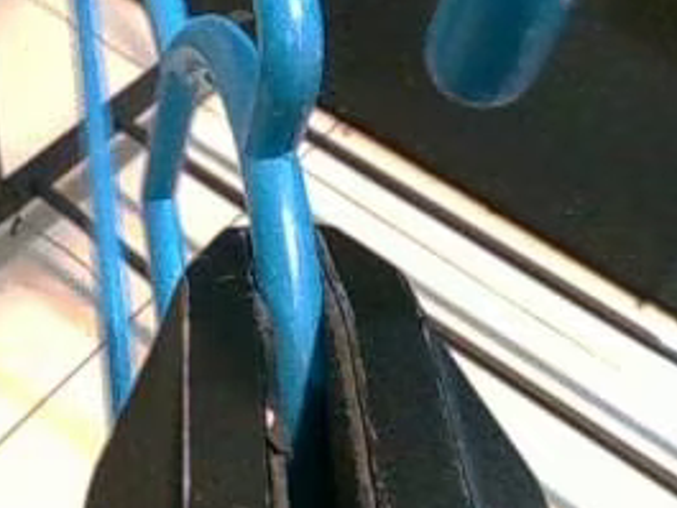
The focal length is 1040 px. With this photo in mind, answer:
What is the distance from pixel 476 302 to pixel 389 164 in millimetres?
180

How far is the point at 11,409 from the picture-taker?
33.98 inches

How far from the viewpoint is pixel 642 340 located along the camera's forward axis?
926mm

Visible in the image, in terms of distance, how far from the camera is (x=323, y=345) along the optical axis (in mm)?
85

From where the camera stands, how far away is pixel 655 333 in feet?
3.144

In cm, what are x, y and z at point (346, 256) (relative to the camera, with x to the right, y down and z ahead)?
(0.0, 0.0, 9.3)

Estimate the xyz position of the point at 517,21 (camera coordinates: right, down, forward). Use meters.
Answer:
(0.012, -0.015, 0.069)

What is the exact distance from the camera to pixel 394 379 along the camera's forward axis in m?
0.080

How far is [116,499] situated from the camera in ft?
0.242

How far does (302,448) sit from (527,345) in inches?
34.22

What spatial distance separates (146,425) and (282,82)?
0.099ft

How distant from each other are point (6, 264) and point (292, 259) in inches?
35.98

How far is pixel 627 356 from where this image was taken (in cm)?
93.8

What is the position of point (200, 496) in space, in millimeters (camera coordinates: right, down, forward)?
(-9, 16, 69)

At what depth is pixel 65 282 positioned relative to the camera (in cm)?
94.4

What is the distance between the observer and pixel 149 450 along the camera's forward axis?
0.244 ft

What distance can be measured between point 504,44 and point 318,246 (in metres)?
0.028

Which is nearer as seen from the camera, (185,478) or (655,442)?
(185,478)

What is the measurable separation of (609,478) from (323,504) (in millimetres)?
828
